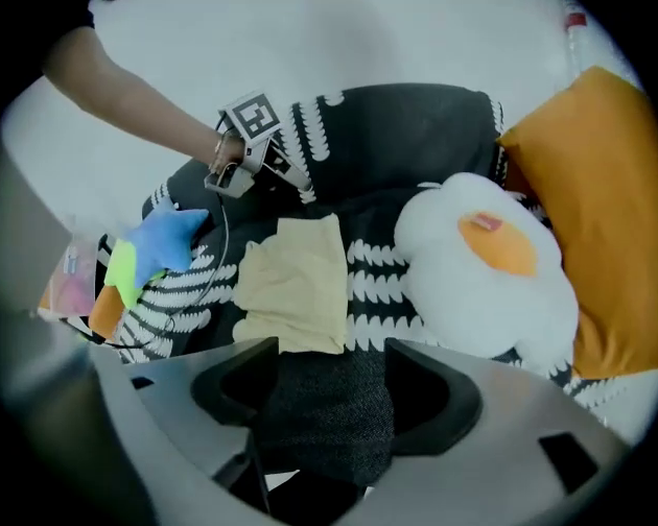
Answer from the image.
How far into the scene is the blanket located at x=414, y=133, counting from the camera? If it isn't there, say "none".
29.2cm

